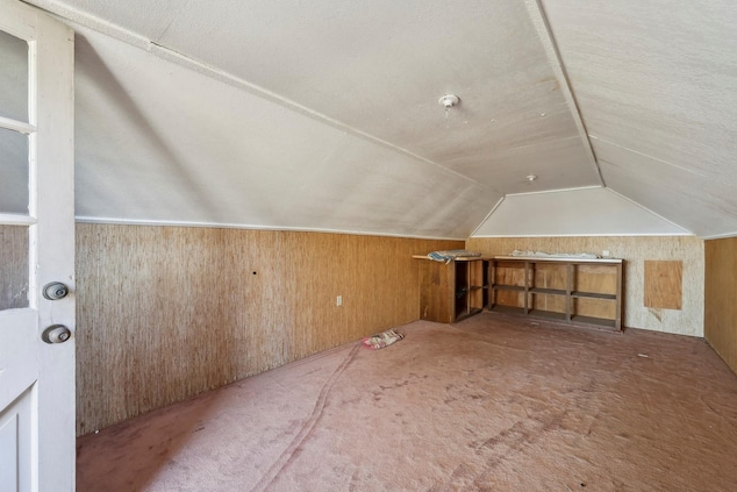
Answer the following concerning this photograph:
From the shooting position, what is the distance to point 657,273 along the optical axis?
4.04m

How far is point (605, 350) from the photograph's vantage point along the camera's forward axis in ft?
10.7

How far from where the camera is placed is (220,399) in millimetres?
2193

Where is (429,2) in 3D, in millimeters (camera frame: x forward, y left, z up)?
(1042, -208, 830)

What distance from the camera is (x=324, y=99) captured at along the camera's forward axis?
1.68m

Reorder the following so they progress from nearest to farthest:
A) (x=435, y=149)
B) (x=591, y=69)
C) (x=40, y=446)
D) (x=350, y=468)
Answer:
(x=40, y=446), (x=591, y=69), (x=350, y=468), (x=435, y=149)

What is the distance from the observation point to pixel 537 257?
15.1 ft

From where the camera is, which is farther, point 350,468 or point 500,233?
point 500,233

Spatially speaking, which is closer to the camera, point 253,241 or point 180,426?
point 180,426

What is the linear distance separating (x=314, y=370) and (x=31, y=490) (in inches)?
72.8

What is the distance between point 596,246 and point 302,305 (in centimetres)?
430

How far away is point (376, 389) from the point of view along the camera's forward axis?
2371 mm

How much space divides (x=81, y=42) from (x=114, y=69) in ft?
0.41

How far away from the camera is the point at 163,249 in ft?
6.86

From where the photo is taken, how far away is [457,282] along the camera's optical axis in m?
4.68

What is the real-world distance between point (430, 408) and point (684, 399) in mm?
1884

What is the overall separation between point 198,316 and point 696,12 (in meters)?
2.78

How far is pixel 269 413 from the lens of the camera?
6.61 feet

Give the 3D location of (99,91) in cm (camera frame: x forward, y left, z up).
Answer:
(133, 117, 67)

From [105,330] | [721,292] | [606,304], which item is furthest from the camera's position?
[606,304]

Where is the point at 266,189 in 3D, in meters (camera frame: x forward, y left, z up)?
(2.28, 0.76, 0.42)

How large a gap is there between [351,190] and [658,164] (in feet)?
7.22

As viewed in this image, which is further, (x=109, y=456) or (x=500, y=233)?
(x=500, y=233)
